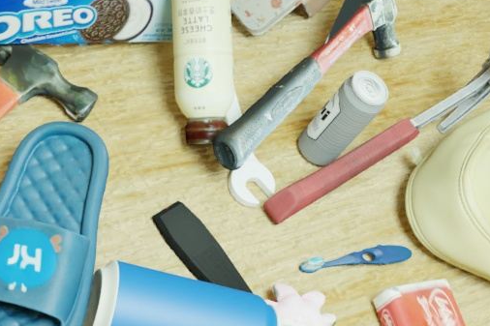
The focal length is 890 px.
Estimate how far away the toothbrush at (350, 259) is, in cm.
84.8
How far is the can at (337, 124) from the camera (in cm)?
85.7
